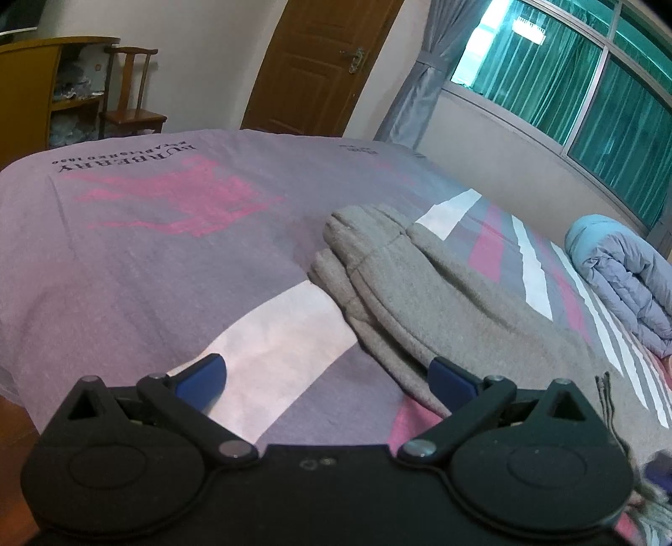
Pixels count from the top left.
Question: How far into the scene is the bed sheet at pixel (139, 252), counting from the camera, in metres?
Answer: 0.175 metres

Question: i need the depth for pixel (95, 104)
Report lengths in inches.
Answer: 41.6 inches

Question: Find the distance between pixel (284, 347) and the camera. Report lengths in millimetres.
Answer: 171 millimetres

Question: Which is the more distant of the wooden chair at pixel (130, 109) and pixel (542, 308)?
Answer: the wooden chair at pixel (130, 109)

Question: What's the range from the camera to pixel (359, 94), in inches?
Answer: 65.8 inches

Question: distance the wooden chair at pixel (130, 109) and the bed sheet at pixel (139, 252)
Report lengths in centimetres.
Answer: 177.5 centimetres

